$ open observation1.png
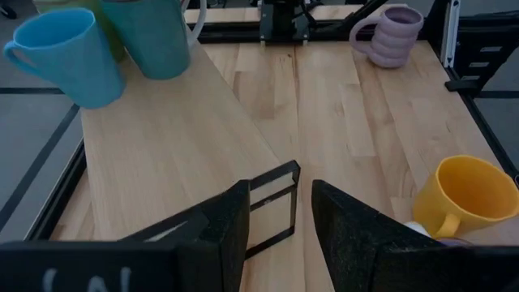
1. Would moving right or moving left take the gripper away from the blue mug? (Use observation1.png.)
right
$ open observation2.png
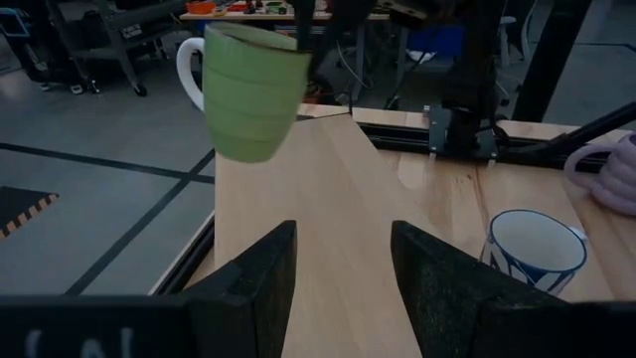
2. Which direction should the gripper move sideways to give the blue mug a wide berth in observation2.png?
left
